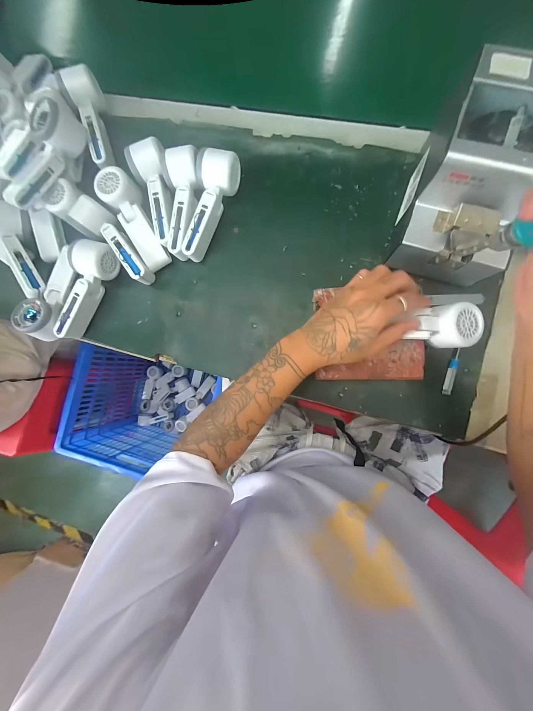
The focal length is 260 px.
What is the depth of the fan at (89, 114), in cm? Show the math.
Edges: (73, 65), (112, 165)
True size ~ 18.0 cm
Size in pixels = sqrt((112 - 73)**2 + (165 - 65)**2) = 107 px
Distance = focal length * true size / size in pixels = 260 * 18.0 / 107 = 43.7 cm
